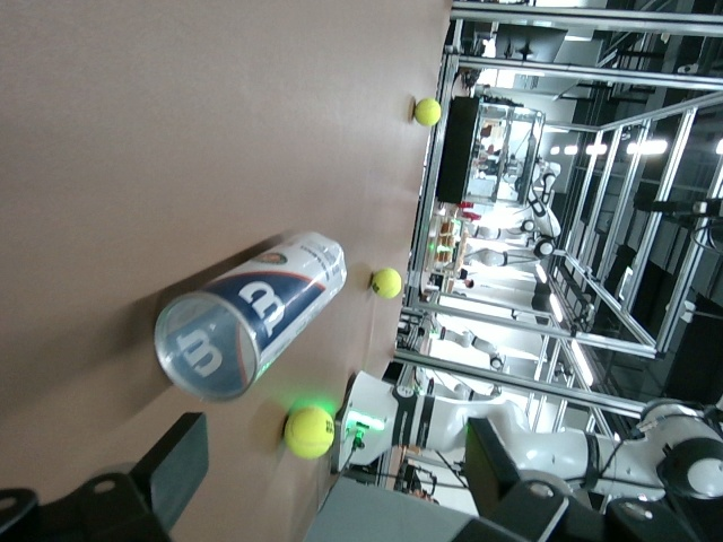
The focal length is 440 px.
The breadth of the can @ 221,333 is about 0.070 metres.
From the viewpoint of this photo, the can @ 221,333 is 0.283 metres away.
